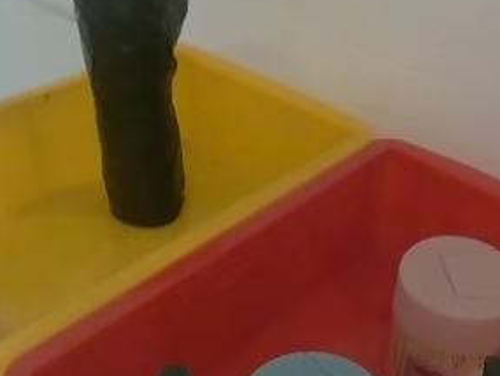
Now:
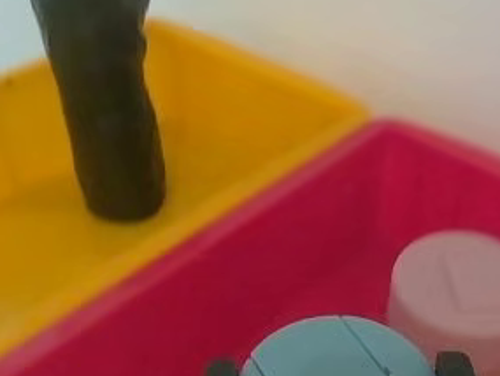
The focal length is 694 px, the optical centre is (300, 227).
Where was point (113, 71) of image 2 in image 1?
[147, 89]
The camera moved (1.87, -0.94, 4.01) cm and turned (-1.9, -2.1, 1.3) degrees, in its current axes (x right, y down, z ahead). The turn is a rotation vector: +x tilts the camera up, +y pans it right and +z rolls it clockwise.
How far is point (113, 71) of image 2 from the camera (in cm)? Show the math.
Match in image 1: (147, 89)
Lens distortion: small
Corrected for the turn = (147, 89) rotated by (1.9, 2.1, -1.3) degrees = (169, 69)
Shift in x = 169 - 113 = 56 px
Pixels from centre = 169 - 300 = -131 px
Depth = (focal length * move right - pixels from centre * move ahead) / shift = (694 * 1.87 - (-131) * 4.01) / 56 = (1297.78 - (-525.31)) / 56 = 1823.09 / 56 = 32.6 cm
